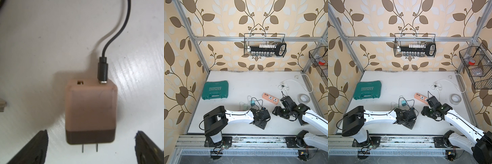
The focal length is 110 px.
Quick one: in the hand's frame, is the pink charger @ <90, 110> up or down from the tool line, and how far? Tell me briefly. 2.4 centimeters up.
